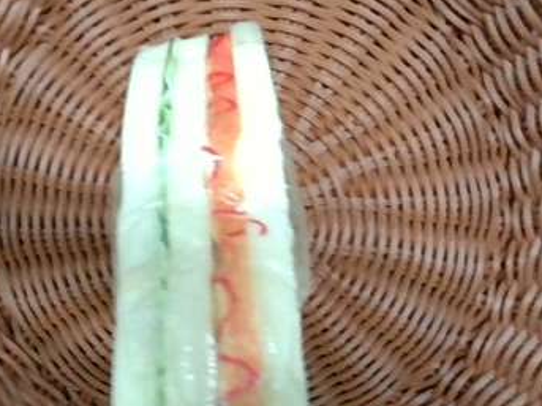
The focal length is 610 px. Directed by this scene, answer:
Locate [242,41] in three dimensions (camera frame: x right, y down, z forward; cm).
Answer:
(-1.0, -5.5, 21.0)

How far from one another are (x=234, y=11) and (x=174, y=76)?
4.8 centimetres

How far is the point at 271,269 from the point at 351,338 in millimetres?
109

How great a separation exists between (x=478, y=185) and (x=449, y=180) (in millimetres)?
13

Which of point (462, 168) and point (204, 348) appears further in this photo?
point (462, 168)

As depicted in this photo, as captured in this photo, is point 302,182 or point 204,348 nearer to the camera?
point 204,348

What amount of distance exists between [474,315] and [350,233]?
6.3 cm

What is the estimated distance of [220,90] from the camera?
0.196 metres

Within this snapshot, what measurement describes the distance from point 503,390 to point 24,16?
233mm

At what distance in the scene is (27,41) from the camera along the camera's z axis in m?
0.235

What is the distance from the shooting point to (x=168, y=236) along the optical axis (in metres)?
0.164

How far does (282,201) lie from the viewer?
17.4cm

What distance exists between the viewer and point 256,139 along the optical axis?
0.600ft

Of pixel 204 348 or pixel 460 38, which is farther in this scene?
pixel 460 38

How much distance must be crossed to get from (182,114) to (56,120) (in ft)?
0.234

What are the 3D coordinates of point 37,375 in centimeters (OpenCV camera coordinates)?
(-10.0, 7.3, 25.1)

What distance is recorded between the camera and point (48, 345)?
251 mm

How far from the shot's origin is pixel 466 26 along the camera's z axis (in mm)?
241

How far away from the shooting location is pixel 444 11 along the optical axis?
0.791 ft

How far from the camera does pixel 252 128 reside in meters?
0.185

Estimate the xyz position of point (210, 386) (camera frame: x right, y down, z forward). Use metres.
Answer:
(-0.014, 0.043, 0.143)
